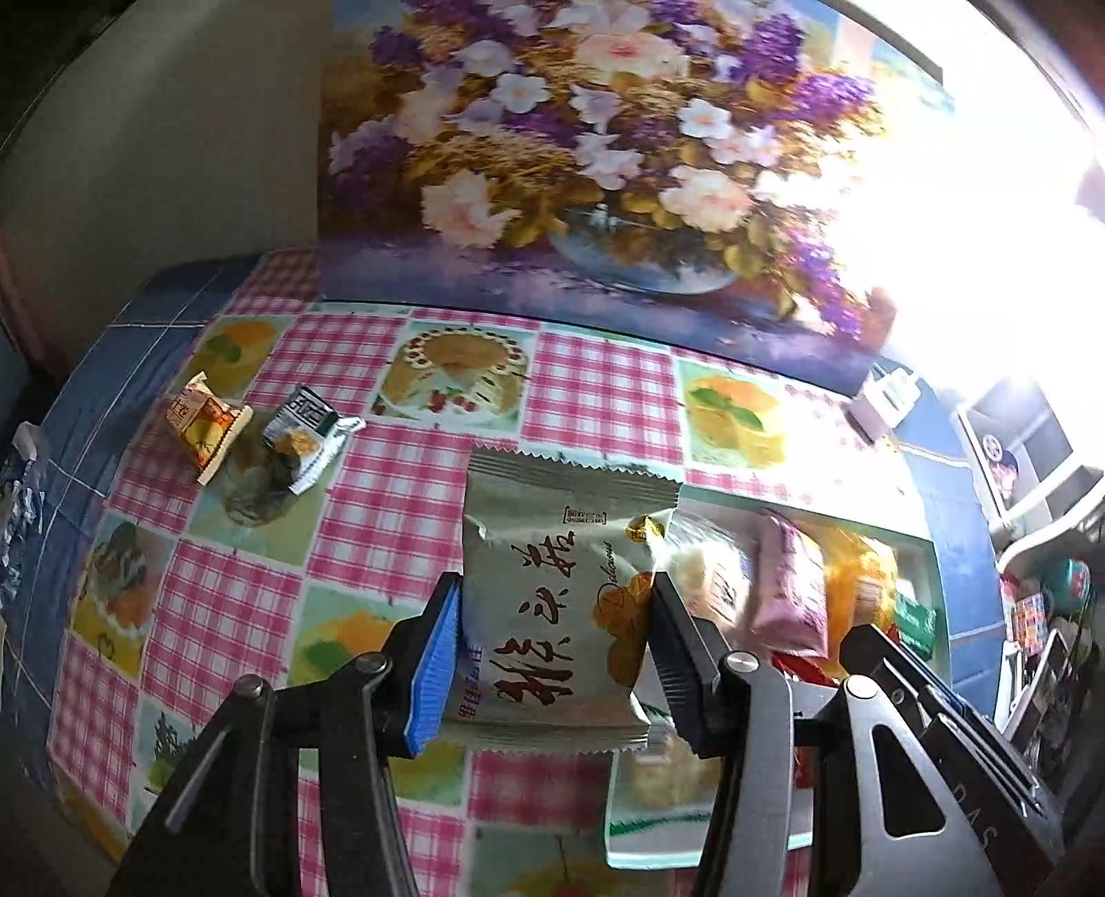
Input: How wide is the white snack packet located at (561,543) from the gripper's point of view? No need to be exact.
Output: That'd be about 5 cm.
Input: Any idea how far the large flower painting located at (639,166) is from the orange snack packet located at (201,419)? No need to be exact.
Output: approx 40 cm
Input: Which sits in front relative to the camera, the orange snack packet located at (201,419) or the white snack packet located at (561,543)?
Output: That's the white snack packet.
